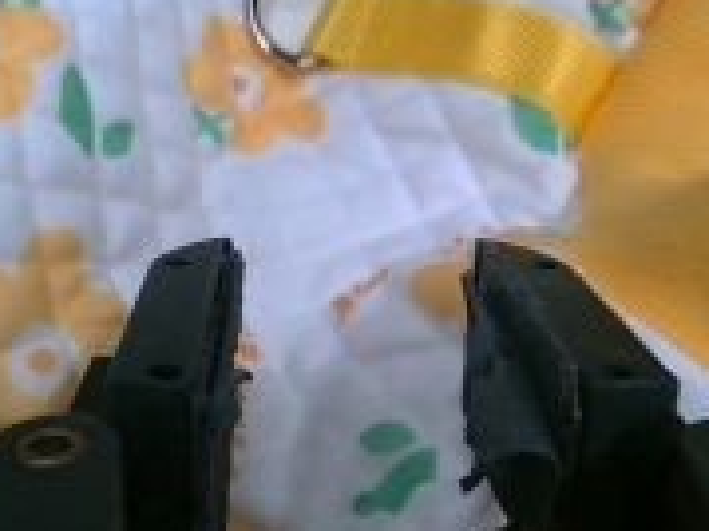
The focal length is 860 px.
Looking through the camera, the surface at (168, 188) is about 149 millimeters away.
The camera sees the surface at (207, 398) at a depth of 79 millimeters.
From where the picture was taken, the surface at (437, 176) is about 148 millimeters away.
The distance from the camera to the surface at (378, 485) is 117 millimeters.
Comparing how far the surface at (512, 156) and the surface at (469, 346) are from the camera, the farther is the surface at (512, 156).
The estimated depth of the surface at (69, 259) from the camera is 134 millimeters.
